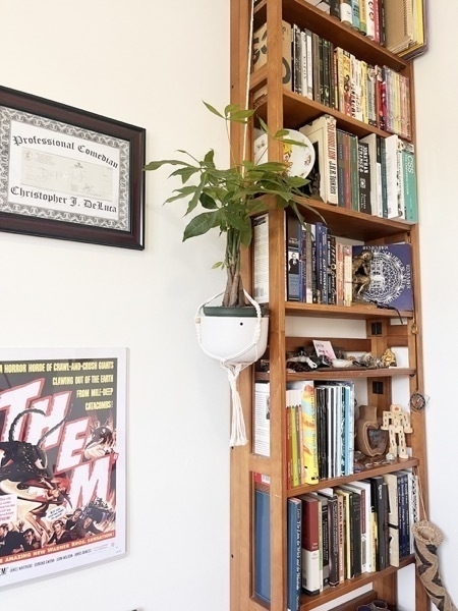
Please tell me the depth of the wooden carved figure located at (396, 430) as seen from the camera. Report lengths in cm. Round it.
170 centimetres.
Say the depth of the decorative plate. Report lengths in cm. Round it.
152 centimetres.
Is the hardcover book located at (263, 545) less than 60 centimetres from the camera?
No.
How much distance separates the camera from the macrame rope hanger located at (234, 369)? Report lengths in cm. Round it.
141 centimetres.
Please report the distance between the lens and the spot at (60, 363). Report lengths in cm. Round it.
128 centimetres.
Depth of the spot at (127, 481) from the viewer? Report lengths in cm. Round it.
135 centimetres.
